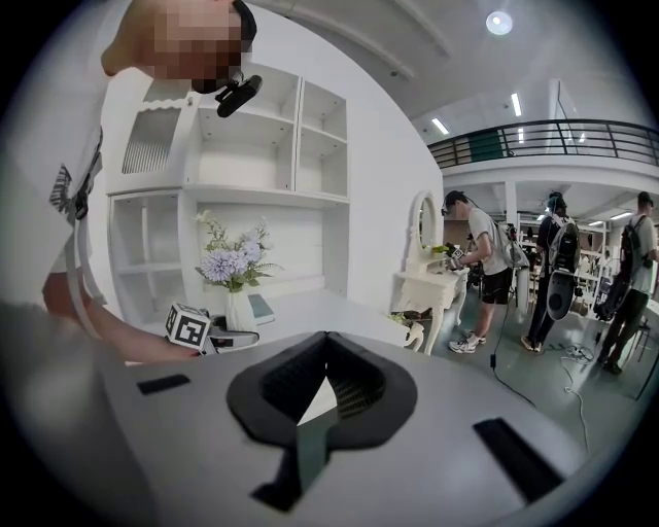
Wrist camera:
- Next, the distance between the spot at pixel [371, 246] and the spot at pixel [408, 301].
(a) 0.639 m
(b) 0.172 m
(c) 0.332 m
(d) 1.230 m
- a
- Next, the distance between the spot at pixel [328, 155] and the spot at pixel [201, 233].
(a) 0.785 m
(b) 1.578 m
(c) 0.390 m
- a
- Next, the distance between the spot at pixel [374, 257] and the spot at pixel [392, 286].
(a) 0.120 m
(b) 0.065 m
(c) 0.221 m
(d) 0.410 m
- d
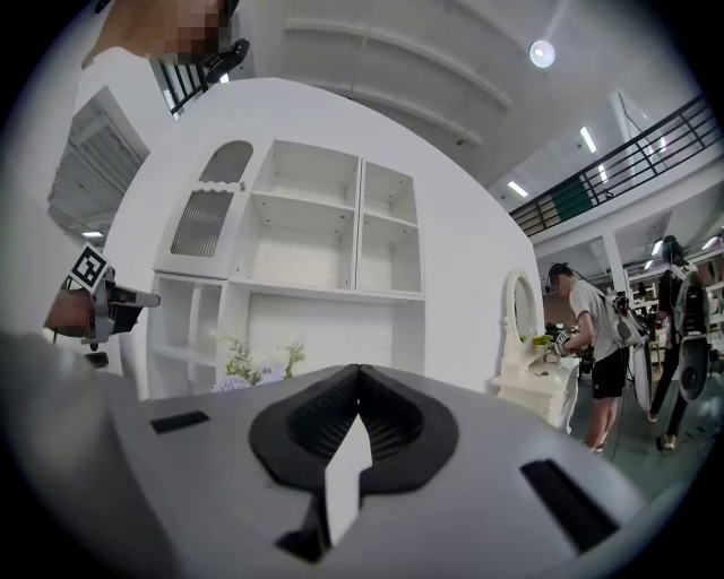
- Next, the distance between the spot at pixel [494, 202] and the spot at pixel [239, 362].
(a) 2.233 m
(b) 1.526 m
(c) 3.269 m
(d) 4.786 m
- a
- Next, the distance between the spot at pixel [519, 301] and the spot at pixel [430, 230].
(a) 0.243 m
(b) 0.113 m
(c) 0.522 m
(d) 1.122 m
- d
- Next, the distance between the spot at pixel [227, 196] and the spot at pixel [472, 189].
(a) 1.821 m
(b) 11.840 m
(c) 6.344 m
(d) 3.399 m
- a
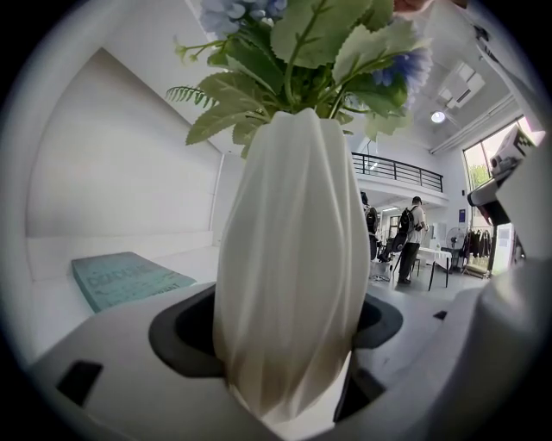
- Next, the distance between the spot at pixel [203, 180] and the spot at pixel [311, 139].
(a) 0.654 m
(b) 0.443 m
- a
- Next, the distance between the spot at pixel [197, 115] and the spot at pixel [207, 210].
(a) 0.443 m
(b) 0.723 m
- a
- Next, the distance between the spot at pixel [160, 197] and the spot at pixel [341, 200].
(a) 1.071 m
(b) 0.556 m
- b
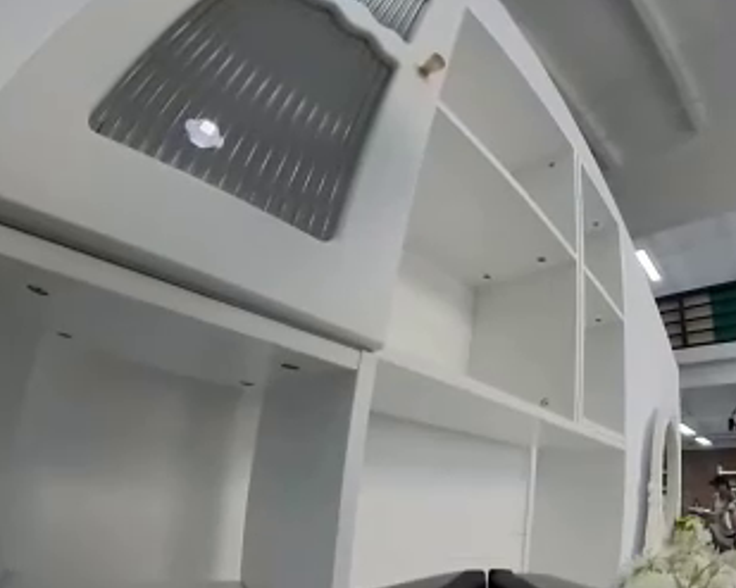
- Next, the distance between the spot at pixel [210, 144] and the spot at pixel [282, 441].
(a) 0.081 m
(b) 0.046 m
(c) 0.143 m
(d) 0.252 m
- d
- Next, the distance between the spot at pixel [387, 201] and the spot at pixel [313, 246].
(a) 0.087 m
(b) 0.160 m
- a
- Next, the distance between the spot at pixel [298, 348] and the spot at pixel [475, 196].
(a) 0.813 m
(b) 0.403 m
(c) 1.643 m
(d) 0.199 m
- b
